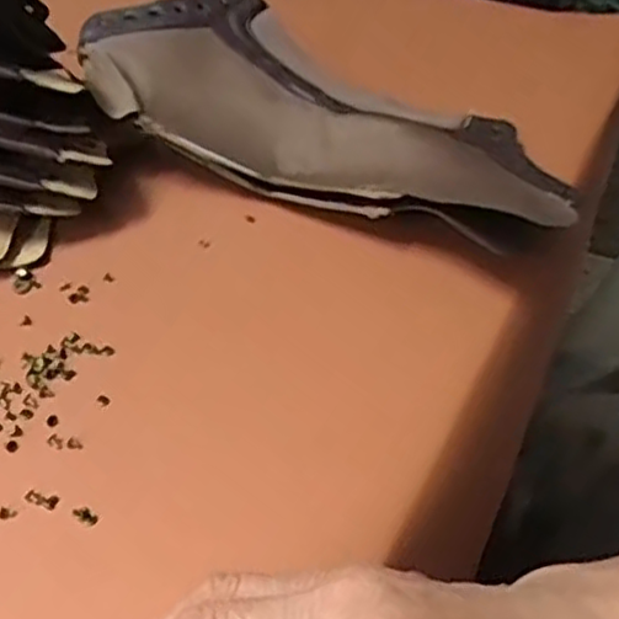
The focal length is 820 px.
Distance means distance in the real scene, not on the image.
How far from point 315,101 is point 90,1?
42.6 centimetres

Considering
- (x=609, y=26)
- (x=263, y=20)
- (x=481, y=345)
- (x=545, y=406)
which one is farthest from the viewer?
(x=545, y=406)

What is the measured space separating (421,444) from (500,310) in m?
0.087

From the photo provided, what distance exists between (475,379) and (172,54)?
0.273 meters

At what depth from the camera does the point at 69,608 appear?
0.299 m

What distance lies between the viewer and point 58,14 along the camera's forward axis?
84.3 cm

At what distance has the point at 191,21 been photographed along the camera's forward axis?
516 mm

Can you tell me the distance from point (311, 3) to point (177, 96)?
28.4 centimetres

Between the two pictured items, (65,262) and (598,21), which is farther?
(598,21)

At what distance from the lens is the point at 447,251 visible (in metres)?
0.432

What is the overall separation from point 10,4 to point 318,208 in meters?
0.199

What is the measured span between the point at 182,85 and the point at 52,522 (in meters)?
0.290

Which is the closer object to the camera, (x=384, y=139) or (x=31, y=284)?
(x=31, y=284)

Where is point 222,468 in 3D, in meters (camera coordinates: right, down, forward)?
(-0.039, 0.070, 0.355)

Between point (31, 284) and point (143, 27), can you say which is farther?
point (143, 27)

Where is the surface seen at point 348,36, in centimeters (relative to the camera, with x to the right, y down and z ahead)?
(3.3, -23.6, 72.8)

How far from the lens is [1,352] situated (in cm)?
39.1

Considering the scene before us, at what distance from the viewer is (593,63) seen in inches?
25.22

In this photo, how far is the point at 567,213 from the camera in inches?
16.72

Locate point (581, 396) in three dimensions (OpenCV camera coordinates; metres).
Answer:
(0.285, 0.093, 0.867)

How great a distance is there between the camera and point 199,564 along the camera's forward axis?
1.051 ft

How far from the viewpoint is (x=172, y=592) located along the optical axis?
1.010 feet

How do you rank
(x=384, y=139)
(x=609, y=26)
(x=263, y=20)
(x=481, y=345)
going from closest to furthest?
(x=481, y=345) → (x=384, y=139) → (x=263, y=20) → (x=609, y=26)
